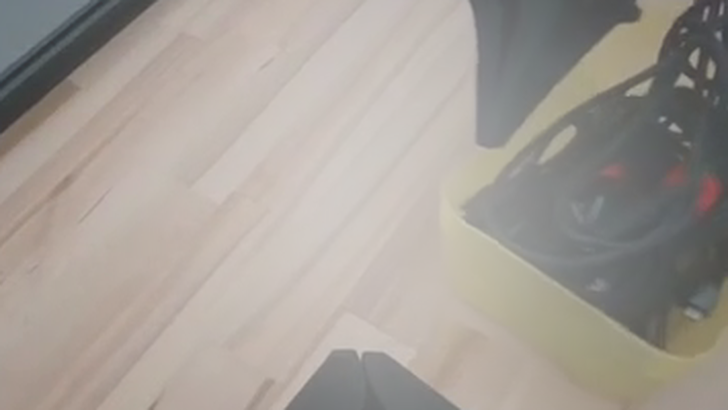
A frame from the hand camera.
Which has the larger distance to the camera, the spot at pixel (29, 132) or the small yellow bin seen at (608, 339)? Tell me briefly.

That's the spot at pixel (29, 132).

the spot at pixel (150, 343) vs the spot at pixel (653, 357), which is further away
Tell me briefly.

The spot at pixel (150, 343) is farther.

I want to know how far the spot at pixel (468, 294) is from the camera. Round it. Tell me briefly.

The camera is 0.34 meters from the spot at pixel (468, 294).

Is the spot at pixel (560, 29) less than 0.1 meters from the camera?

no

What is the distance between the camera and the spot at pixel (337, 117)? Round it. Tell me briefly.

Around 0.41 meters.

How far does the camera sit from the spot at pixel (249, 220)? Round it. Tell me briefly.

The camera is 0.37 meters from the spot at pixel (249, 220).

